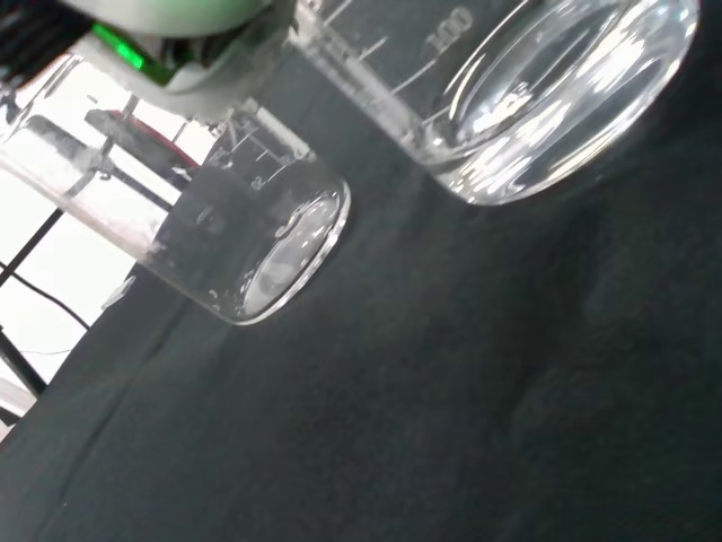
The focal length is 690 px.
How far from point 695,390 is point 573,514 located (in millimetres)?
21

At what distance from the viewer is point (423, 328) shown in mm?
141

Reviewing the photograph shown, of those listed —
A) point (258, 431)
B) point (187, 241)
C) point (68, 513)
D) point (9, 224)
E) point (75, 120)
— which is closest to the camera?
point (258, 431)

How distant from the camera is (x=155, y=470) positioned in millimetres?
212

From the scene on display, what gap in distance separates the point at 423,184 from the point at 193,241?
0.246 ft

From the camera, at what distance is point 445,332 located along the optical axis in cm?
13.3

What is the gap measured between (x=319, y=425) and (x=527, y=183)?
0.067m

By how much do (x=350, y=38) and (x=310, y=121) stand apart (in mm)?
240

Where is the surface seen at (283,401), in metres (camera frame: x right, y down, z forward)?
(-0.020, 0.032, 0.171)

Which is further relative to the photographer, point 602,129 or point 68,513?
point 68,513

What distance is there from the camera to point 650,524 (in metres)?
0.077

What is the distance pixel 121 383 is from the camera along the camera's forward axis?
12.59 inches

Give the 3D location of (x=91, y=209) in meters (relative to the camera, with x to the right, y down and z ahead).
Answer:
(-0.080, -0.019, 0.205)

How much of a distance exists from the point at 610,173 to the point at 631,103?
13 millimetres

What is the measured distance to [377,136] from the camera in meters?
0.253

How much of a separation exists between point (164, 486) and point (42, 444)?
0.212 meters

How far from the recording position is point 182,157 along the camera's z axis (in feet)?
0.673

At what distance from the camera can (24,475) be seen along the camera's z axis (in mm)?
356

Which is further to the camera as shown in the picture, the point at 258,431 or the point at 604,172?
the point at 258,431

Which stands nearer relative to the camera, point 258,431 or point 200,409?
point 258,431

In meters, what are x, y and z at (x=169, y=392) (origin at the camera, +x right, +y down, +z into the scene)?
(-0.071, 0.044, 0.251)

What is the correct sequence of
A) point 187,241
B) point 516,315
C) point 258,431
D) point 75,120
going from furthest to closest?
point 187,241 → point 75,120 → point 258,431 → point 516,315

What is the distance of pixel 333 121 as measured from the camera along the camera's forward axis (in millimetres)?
324
